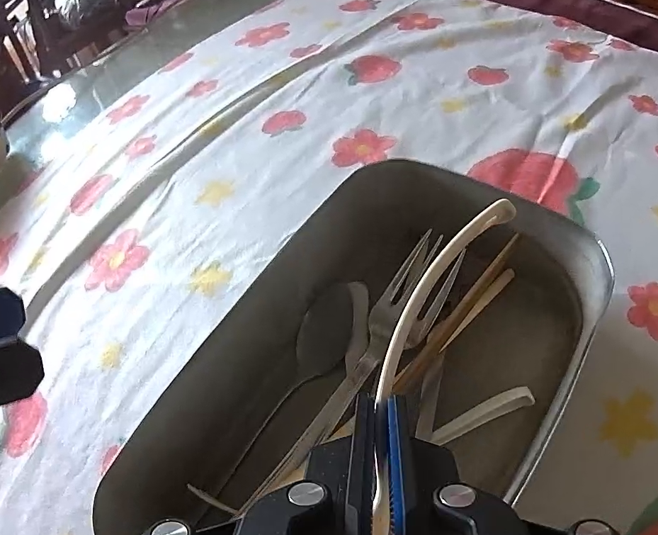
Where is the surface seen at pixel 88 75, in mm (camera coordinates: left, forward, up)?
(387, 567, 306)

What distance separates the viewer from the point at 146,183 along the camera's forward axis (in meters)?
0.324

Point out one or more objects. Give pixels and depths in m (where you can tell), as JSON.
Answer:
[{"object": "metal spoon", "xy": [333, 324], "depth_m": 0.206}, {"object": "fork", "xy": [383, 313], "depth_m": 0.193}, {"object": "steel tray", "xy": [578, 352]}, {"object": "white ladle-shaped spoon", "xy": [426, 285], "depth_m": 0.137}]

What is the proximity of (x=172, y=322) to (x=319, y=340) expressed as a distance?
90mm

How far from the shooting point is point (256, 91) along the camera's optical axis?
371mm

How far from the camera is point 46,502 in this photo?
0.181 m

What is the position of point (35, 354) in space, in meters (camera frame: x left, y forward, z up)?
(0.079, 0.095, -0.021)

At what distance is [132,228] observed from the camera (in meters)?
0.294

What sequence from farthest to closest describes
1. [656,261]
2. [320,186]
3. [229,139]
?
[229,139] → [320,186] → [656,261]

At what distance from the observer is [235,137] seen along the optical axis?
33.3cm

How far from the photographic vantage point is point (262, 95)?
36.5 cm

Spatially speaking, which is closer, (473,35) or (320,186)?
(320,186)

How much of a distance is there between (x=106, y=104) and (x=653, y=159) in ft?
1.842

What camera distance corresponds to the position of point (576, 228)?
0.154 metres

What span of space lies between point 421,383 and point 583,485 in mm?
85

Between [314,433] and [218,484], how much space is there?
0.052m

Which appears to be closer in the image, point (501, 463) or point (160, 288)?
point (501, 463)

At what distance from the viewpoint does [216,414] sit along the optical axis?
0.175 metres
